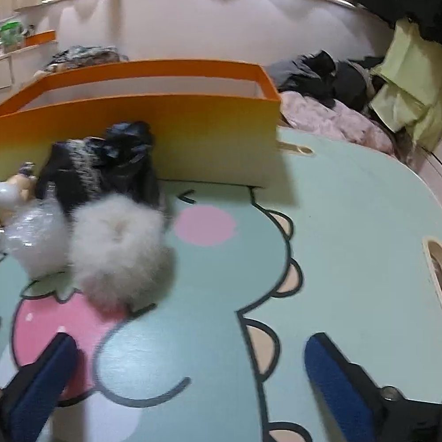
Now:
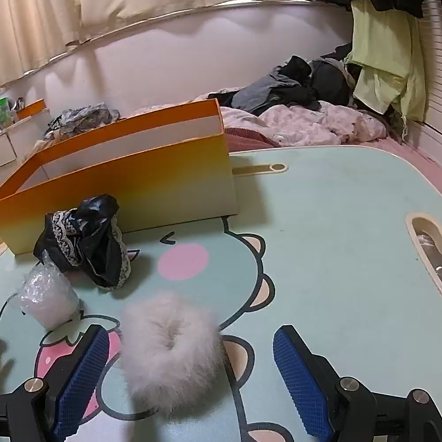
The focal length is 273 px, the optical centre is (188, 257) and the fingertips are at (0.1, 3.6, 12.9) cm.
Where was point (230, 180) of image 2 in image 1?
[272, 150]
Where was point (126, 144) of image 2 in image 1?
[150, 85]
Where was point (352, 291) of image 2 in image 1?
[375, 299]
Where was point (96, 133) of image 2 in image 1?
[115, 68]
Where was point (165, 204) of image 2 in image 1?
[192, 157]
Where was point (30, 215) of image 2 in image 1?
[28, 140]
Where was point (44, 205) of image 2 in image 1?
[47, 132]
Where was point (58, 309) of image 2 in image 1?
[52, 256]
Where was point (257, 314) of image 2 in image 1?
[285, 302]
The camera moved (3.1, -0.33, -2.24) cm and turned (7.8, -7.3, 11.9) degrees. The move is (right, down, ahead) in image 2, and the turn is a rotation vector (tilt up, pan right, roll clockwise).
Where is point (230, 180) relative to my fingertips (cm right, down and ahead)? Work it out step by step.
In image 1: (272, 150)
Lens distortion: large, but it has little effect on this depth
Corrected for the turn = (272, 150) rotated by (-7.8, 7.3, -11.9) degrees = (286, 169)
Disparity in x = 286 − 230 = 56 px
Pixels from centre = 286 − 188 = 98 px
Depth = (focal length × move right − pixels from centre × move ahead) ÷ disparity = (273 × 3.1 − 98 × (-2.24)) ÷ 56 = (846.3 − (-219.52)) ÷ 56 = 1065.82 ÷ 56 = 19.0 cm
Right of the camera ≈ 3.1 cm
Down from the camera ≈ -5.6 cm
Offset = (right, down, depth) − fingertips = (3.1, -5.6, 19.0) − (0.1, 3.6, 12.9) = (3.0, -9.2, 6.1) cm
Between the fingers? no
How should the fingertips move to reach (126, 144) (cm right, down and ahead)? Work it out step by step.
In image 1: (150, 85)
Lens distortion: too large to triangulate
Depth ≈ 28.6 cm
Right of the camera ≈ -7.1 cm
Down from the camera ≈ -13.0 cm
Offset = (right, down, depth) − fingertips = (-7.1, -13.0, 28.6) − (0.1, 3.6, 12.9) = (-7.2, -16.6, 15.7) cm
Between the fingers? no
